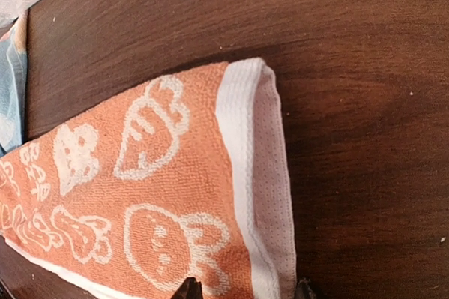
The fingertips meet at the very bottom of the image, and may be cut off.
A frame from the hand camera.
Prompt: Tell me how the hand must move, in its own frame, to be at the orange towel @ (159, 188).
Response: left by 3.9 centimetres, then up by 3.0 centimetres, then forward by 2.9 centimetres

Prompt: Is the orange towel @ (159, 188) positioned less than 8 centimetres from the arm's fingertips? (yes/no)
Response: yes

